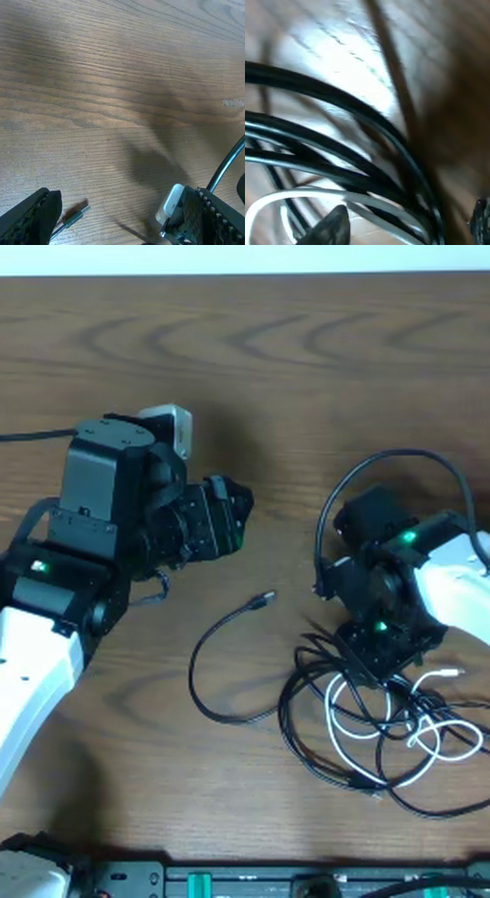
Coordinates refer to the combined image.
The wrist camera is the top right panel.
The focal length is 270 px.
distance the spot at column 485, row 243 and the spot at column 366, row 125
I need it in cm.
5.3 cm
Q: distance between the spot at column 476, row 51 and the spot at column 418, row 138 in cm?
3.4 cm
Depth of the spot at column 400, row 127 from the viewer in cm?
9.2 cm
Camera-to-spot at column 321, row 37 range in cm?
8.8 cm
How far is the spot at column 485, row 243 from me, looking through this camera in cm?
6.8 cm
Out of the spot at column 476, row 51 and the spot at column 366, row 125, which is closer in?
the spot at column 476, row 51
Distance of the spot at column 489, row 129 from camera < 3.4 cm?
nope
